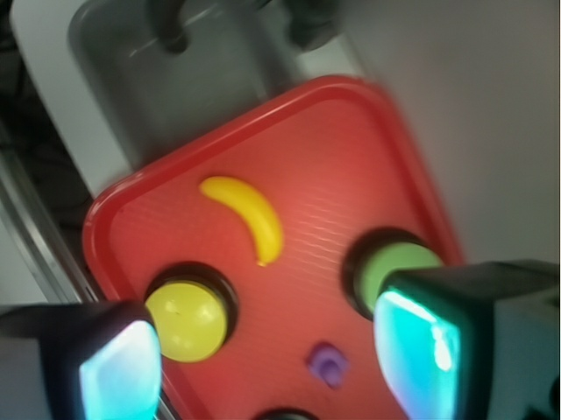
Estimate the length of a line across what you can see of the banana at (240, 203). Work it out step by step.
True size ≈ 8.6 cm
Endpoints: (218, 175), (280, 254)
Size in pixels = √((280 - 218)² + (254 - 175)²) = 100 px
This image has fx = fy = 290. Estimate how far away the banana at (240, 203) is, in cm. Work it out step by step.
Depth = focal length · true size / size in pixels = 290 · 8.6 / 100 = 24.9 cm
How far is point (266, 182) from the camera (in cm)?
26.1
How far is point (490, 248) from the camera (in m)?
0.270
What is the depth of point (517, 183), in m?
0.267
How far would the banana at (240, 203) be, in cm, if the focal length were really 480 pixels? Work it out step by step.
Depth = focal length · true size / size in pixels = 480 · 8.6 / 100 = 41.3 cm
